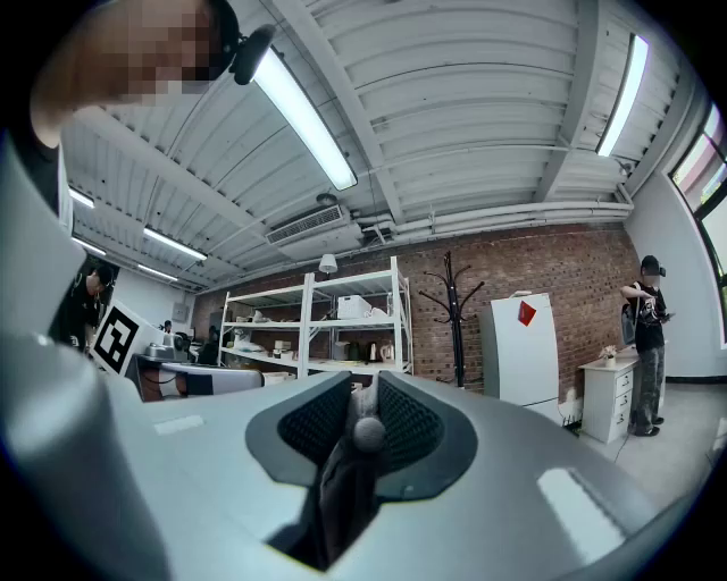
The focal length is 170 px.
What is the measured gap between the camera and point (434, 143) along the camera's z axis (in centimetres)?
122.4

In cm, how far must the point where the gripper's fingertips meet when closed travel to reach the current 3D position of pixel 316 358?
226.7

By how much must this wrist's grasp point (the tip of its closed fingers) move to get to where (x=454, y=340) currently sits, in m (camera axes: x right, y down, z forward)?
(0.480, 0.227, 0.729)

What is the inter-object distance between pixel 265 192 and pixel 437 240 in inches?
87.84

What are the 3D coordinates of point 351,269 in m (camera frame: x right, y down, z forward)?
(-0.212, -0.277, 2.466)

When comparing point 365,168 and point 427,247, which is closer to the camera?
point 365,168

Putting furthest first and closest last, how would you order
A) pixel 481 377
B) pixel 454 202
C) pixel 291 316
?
pixel 291 316 → pixel 454 202 → pixel 481 377

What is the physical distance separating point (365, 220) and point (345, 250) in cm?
56.1

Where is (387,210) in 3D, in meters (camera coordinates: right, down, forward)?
(0.277, -1.000, 2.073)

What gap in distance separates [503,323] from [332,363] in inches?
59.14

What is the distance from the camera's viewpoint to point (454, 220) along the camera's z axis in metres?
1.68

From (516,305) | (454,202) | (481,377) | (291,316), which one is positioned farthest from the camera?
(291,316)

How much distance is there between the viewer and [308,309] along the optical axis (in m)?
1.75

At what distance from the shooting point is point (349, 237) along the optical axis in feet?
7.03

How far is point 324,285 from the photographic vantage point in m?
1.76

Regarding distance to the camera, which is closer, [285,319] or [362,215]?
[362,215]

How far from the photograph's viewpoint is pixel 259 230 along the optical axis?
2.23 meters

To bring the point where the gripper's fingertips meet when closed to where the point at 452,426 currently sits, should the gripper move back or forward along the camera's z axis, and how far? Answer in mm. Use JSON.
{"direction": "back", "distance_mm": 52}

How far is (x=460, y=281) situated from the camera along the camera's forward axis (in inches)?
72.79

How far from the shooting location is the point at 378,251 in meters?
2.39

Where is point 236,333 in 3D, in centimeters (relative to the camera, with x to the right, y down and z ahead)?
(-215.5, 74.3, 242.0)

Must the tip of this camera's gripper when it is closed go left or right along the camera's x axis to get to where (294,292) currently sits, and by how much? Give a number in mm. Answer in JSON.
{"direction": "left", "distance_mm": 849}

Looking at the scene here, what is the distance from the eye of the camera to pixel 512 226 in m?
1.69

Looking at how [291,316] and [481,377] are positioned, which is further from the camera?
[291,316]

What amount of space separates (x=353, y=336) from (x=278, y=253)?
89.22 inches

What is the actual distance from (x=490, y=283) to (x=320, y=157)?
6.770 ft

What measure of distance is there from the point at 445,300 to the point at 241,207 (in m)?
2.86
